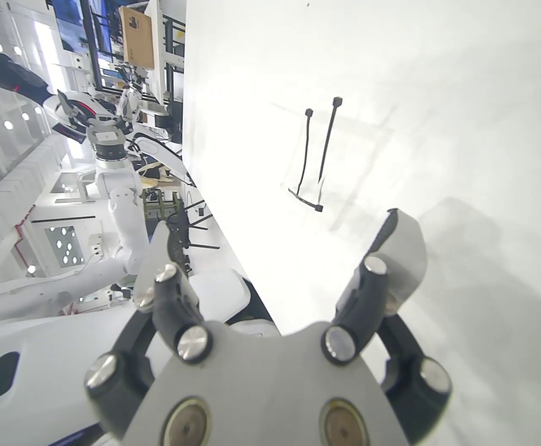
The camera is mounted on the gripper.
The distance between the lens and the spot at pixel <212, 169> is 46 centimeters.
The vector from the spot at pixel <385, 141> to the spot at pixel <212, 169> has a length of 41 centimeters.
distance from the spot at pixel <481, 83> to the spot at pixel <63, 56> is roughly 559 centimeters
